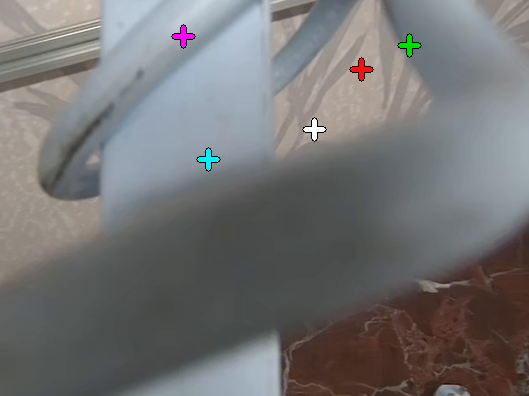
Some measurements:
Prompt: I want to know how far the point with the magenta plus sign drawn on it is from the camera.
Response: 6.2 centimeters

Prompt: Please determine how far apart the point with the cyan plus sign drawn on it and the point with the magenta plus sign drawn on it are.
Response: 1.7 centimeters

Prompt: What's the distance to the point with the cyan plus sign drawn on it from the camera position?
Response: 6.3 centimeters

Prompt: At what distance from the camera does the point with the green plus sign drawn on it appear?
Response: 7.2 centimeters

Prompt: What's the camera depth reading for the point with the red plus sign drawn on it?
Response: 59.0 centimeters

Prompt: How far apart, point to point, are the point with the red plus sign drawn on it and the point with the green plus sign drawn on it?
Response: 54.5 centimeters

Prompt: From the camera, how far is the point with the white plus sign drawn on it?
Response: 61.5 centimeters

